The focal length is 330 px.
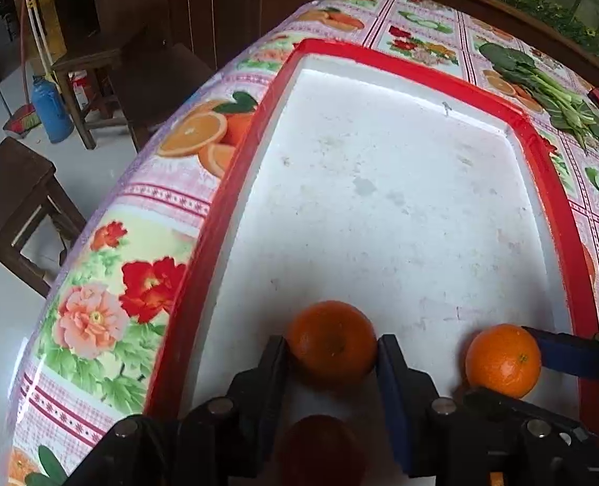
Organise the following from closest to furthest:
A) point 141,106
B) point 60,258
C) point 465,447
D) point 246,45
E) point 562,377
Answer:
point 465,447
point 562,377
point 141,106
point 60,258
point 246,45

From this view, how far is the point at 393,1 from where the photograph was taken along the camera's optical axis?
0.405 m

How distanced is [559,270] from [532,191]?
7.0 cm

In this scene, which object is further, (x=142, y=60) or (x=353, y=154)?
(x=142, y=60)

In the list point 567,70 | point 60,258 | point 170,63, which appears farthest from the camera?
point 60,258

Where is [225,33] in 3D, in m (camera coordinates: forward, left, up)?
(1.154, 0.336, 0.899)

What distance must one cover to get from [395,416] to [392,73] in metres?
0.241

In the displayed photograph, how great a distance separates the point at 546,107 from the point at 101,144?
5.120ft

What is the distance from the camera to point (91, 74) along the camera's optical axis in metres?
1.079

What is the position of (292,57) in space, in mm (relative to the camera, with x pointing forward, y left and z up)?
(197, 7, 128)

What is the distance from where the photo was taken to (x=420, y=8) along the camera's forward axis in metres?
0.402

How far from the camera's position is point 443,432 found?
0.062 m

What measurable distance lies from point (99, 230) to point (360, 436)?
163 millimetres

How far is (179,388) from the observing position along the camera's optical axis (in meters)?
0.107

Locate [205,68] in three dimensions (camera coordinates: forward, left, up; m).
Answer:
(0.746, 0.259, 0.465)

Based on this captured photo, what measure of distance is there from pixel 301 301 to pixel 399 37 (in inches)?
13.58

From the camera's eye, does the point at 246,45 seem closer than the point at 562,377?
No

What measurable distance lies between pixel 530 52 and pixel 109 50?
1.242 metres

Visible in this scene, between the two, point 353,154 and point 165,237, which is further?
point 353,154

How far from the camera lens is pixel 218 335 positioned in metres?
0.131

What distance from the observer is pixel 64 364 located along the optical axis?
11.1 centimetres

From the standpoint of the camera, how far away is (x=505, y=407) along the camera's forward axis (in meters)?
0.090

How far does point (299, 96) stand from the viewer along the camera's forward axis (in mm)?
218
